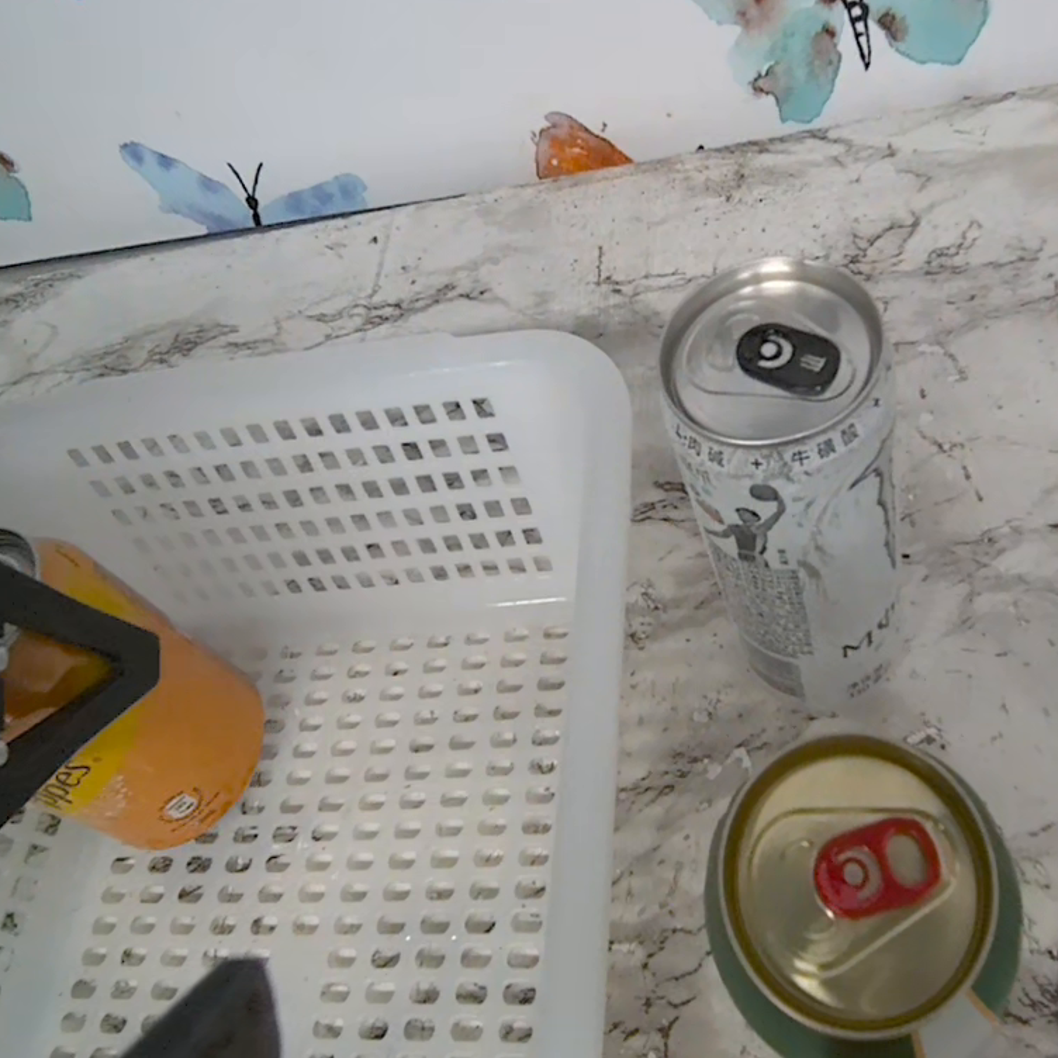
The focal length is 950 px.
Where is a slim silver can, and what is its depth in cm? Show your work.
Location: (794, 547)
Opposite edges: (689, 498), (893, 472)
Span in pixels = √((893 - 689)² + (498 - 472)²) = 206 px
Physical span ≈ 4.9 cm
Distance from the camera = focal length · physical span / span in pixels = 950 · 4.9 / 206 = 22.6 cm
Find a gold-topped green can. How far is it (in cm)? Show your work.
Location: (860, 915)
Opposite edges: (754, 1029), (981, 803)
Span in pixels = √((981 - 754)² + (1029 - 803)²) = 320 px
Physical span ≈ 6.1 cm
Distance from the camera = focal length · physical span / span in pixels = 950 · 6.1 / 320 = 18.1 cm
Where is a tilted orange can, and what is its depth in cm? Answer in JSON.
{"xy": [168, 753], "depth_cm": 29.9}
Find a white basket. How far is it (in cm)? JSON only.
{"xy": [594, 578], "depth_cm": 24.5}
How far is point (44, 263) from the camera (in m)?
0.594
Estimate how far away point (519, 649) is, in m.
0.355
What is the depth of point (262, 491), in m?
0.341
